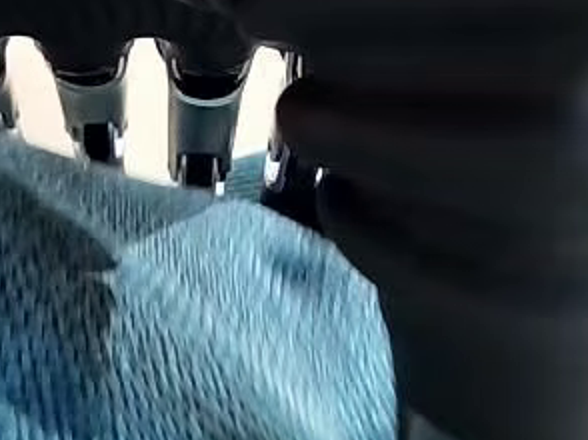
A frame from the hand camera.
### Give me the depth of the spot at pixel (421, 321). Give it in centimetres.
Close to 7.4cm.

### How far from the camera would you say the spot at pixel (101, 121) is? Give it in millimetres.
Approximately 168mm.

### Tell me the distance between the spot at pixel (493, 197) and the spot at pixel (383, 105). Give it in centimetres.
Straight line: 1.5cm.

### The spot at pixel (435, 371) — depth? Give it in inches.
About 3.0in.

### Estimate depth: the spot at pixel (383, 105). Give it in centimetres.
Estimated at 6.9cm.

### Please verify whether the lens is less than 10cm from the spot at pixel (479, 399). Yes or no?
yes

